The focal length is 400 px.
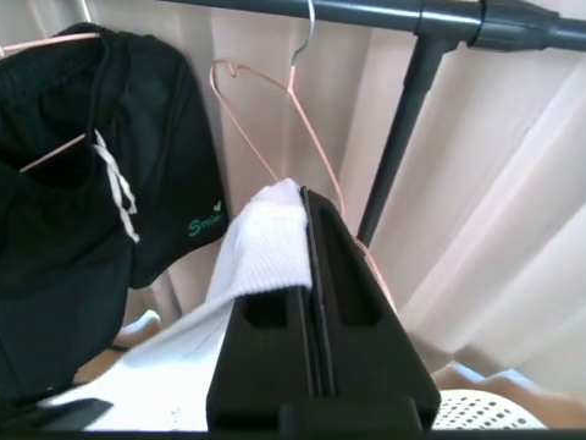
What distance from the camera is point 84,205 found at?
0.495 metres

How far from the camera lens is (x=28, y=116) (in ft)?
1.442

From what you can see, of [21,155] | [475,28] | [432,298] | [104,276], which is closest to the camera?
[475,28]

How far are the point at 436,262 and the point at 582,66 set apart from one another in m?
0.487

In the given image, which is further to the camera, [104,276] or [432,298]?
[432,298]

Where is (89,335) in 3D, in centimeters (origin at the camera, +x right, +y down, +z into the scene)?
(-34.8, 19.7, 65.8)

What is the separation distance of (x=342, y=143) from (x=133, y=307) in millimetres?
936

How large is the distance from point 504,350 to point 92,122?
1.234 m

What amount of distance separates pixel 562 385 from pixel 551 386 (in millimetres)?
37

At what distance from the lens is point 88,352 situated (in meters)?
0.654

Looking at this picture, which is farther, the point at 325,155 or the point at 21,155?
the point at 325,155

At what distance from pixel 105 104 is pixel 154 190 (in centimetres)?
14.4

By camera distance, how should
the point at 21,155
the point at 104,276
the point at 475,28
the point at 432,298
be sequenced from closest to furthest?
the point at 475,28 < the point at 21,155 < the point at 104,276 < the point at 432,298

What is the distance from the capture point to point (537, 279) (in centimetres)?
89.0

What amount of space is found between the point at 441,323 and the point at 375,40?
2.879 ft

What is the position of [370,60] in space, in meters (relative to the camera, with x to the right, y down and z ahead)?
(0.097, -0.202, 0.511)

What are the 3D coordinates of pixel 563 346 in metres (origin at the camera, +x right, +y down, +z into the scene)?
(0.726, 0.341, 1.114)

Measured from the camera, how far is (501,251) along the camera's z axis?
0.836 m

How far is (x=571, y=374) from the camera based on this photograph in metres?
1.218

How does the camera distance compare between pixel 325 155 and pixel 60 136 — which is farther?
pixel 325 155

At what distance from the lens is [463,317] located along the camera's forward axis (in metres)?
1.090

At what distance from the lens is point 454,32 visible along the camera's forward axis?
29.0cm

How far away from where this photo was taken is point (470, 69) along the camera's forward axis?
1.764 ft
